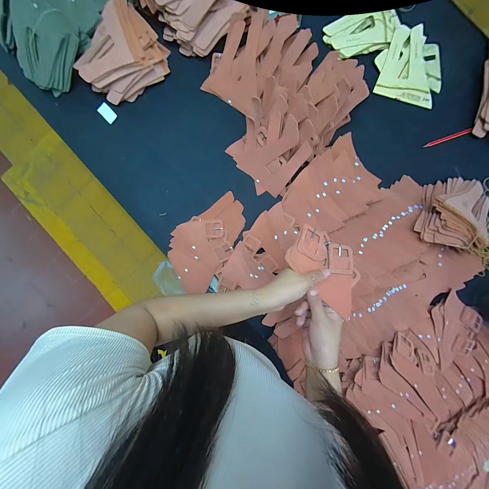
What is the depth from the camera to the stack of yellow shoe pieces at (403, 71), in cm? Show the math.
Edge pixels: (421, 23), (421, 108)
Real size across the line of sight ≈ 21.2 cm
Size in pixels = 108 − 23 = 85 px
Focal length ≈ 230 px
Distance = focal length × real size / size in pixels = 230 × 21.2 / 85 = 57.4 cm
